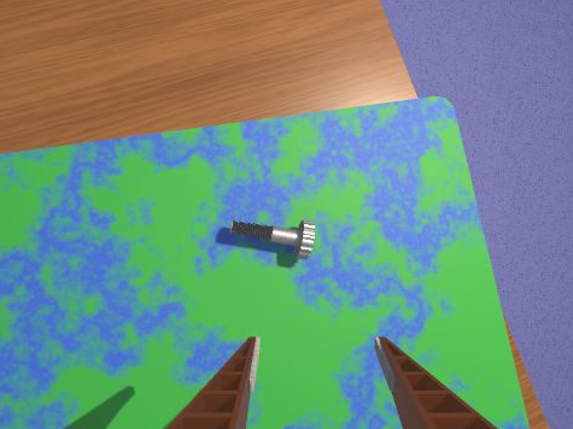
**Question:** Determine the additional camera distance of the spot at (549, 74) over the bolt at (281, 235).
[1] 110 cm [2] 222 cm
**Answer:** 1

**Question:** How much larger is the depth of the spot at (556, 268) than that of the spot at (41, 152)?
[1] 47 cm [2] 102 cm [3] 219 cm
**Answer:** 2

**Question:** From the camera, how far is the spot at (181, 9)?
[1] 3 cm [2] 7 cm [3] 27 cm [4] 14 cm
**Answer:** 3

